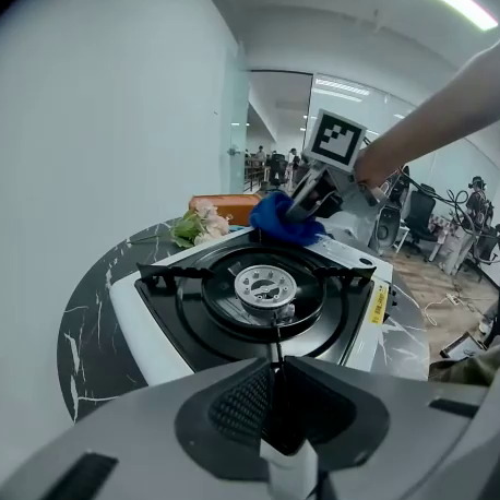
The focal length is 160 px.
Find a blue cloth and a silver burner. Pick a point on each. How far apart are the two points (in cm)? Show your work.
Blue cloth: at (266, 215), depth ≈ 25.1 cm
Silver burner: at (264, 288), depth ≈ 15.7 cm
Gap across the image ≈ 10.6 cm
Depth gap = 25.1 - 15.7 = 9.4 cm
Straight-line distance = √(gap across the image² + depth gap²) = √(10.6² + 9.4²) = 14.2 cm
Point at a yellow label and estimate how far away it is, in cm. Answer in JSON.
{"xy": [376, 314], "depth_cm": 16.0}
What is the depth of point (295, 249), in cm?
23.9
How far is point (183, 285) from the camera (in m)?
0.160
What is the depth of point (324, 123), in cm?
15.4
